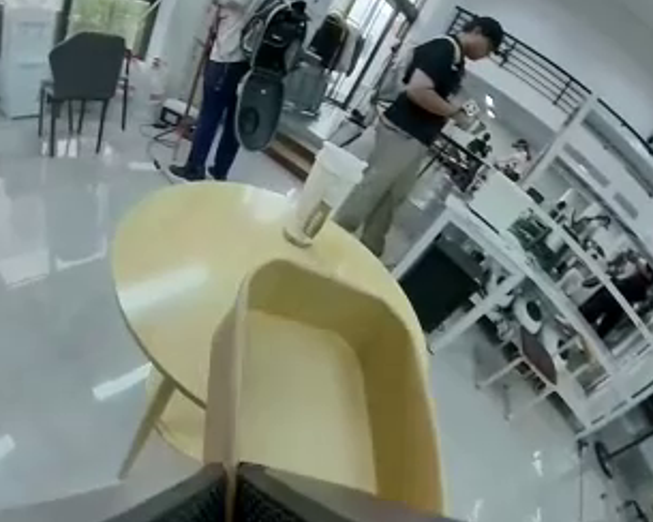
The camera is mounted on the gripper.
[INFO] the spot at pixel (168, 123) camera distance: 8.7 ft.
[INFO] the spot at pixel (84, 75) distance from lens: 4.4 ft.
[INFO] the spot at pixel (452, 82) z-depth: 5.7 ft.
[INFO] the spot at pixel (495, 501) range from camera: 4.6 ft.
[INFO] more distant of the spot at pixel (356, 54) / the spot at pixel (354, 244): The spot at pixel (356, 54).
